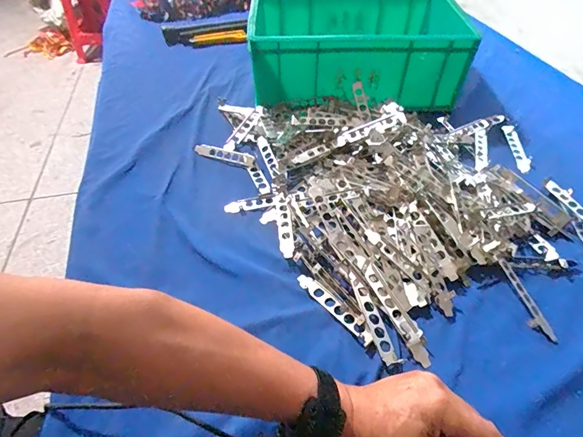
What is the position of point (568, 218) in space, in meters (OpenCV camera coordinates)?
(0.395, 0.001, 0.528)

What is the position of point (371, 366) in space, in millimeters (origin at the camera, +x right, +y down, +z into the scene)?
(86, 160, 397)

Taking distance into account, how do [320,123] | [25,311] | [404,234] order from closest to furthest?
1. [25,311]
2. [404,234]
3. [320,123]

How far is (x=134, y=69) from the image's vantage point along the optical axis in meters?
0.876

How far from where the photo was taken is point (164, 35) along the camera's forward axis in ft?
3.284

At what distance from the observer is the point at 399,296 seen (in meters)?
0.443

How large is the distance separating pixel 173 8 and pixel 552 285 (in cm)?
114.6

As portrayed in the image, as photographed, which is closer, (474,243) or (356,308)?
(356,308)

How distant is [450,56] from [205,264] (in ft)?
1.806

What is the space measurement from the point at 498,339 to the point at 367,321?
0.150 m

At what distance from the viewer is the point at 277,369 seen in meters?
0.291

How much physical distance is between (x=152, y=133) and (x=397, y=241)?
0.485 meters

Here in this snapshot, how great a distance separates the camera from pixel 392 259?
18.35 inches

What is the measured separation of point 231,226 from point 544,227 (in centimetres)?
44.5

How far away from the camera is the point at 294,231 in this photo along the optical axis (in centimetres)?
51.4

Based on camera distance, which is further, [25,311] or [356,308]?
[356,308]

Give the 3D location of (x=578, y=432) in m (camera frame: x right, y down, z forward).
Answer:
(0.275, 0.206, 0.354)

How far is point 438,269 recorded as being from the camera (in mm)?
462

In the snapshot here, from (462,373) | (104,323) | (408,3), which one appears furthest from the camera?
(408,3)

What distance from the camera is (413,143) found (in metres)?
0.589

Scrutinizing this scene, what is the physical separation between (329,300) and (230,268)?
0.134m

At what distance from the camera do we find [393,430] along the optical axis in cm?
29.7
